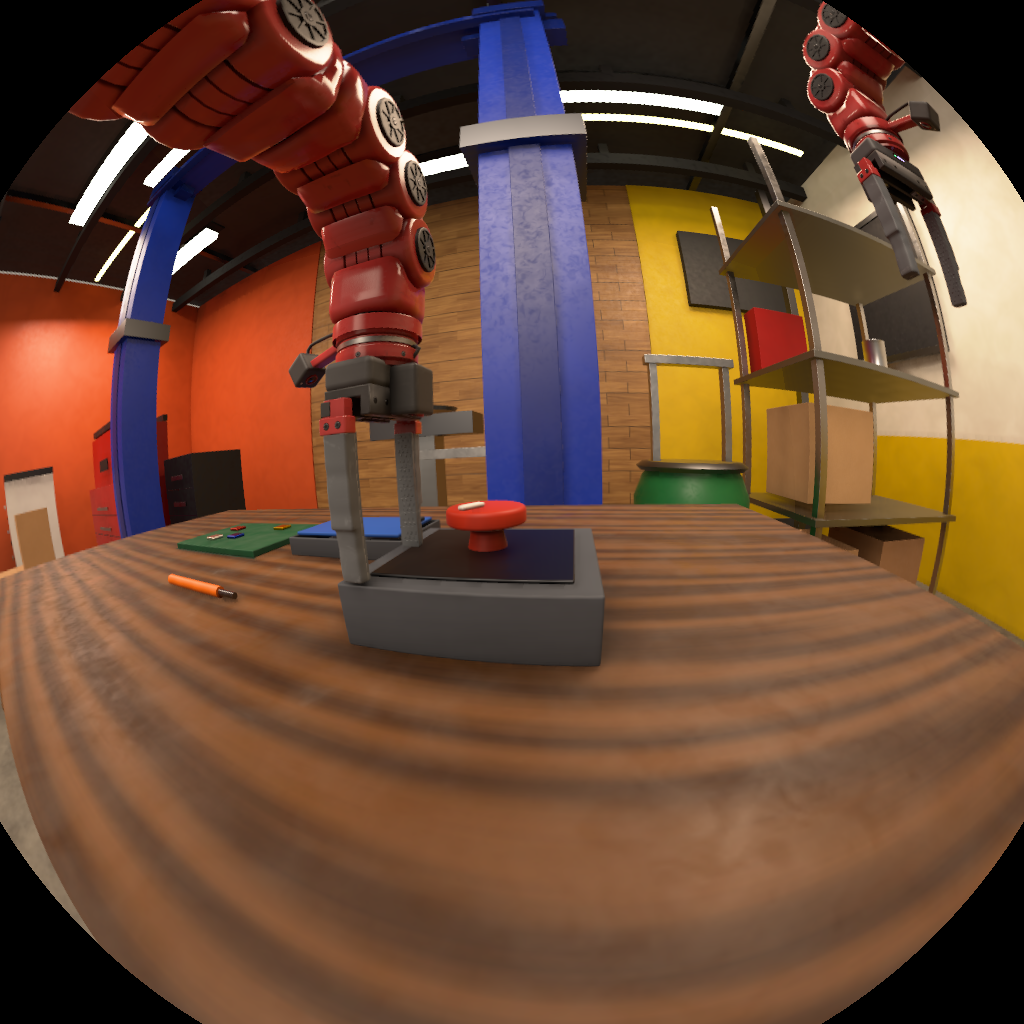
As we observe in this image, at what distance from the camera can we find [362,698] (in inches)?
7.02

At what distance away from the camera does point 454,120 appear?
205.6 centimetres

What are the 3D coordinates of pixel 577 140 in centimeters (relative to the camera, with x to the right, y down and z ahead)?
(24.5, -139.0, 81.8)

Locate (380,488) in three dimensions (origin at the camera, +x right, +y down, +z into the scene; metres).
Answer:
(-1.625, -0.290, 4.251)

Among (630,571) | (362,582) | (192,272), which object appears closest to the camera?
(362,582)

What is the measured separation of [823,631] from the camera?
0.195 meters

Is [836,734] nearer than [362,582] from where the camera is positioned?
Yes

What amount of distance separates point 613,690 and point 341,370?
26.0 cm

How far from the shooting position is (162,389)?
12.988 ft

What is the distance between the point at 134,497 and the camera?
1.712 metres

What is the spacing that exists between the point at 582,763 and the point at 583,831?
38mm

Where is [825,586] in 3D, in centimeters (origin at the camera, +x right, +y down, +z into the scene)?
(32.3, 7.7, 26.7)

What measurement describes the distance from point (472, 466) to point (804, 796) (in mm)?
4018

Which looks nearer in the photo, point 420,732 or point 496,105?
point 420,732

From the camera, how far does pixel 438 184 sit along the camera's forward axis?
2.841m

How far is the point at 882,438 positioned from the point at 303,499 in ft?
22.559

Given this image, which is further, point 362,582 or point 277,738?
point 362,582

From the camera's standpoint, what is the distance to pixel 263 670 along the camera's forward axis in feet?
0.628

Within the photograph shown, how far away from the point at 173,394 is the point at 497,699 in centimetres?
766.6

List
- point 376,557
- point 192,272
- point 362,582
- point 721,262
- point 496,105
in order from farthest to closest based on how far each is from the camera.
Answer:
point 192,272 → point 721,262 → point 496,105 → point 376,557 → point 362,582

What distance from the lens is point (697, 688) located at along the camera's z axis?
172 millimetres

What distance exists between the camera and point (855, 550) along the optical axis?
1133 millimetres

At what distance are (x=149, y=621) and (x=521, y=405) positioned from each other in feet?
3.356
